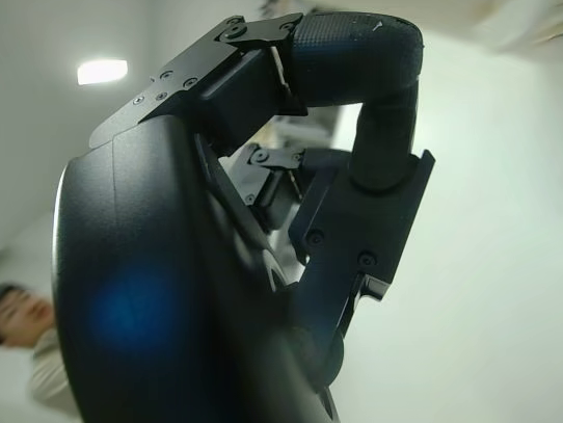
From the camera, how far is the surface at x=4, y=23?
Roughly 88.2 inches from the viewpoint.

What's the z-distance of the surface at x=449, y=316 from the camera?
The depth is 11.3 inches.

Camera-to-surface at x=519, y=140 range?
About 8.9 inches.

Distance, the surface at x=547, y=89 to the surface at x=449, y=316?
Around 8.0 inches, point to point.

